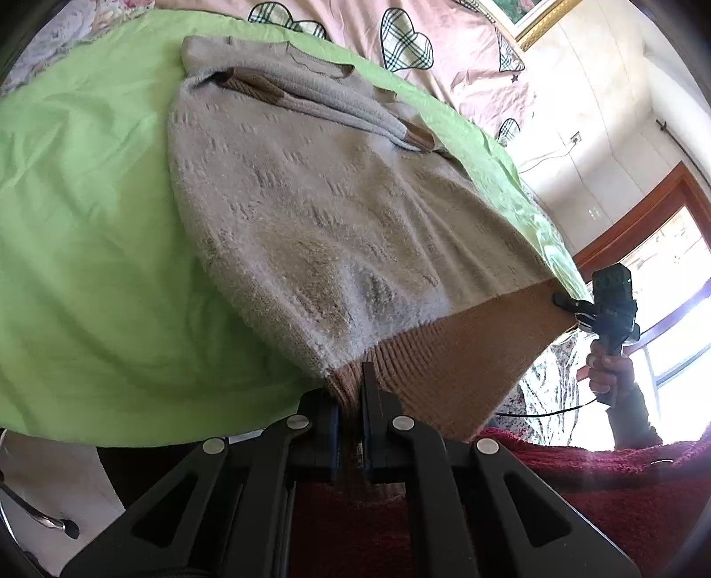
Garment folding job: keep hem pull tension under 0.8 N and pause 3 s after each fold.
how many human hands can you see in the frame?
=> just one
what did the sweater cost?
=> can't tell from the photo
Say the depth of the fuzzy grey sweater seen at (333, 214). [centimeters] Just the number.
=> 19
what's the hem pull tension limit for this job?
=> 0.8 N
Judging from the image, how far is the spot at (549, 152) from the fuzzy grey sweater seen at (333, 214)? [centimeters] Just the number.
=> 182
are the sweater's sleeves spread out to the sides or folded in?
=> They're folded in across the upper part of the sweater.
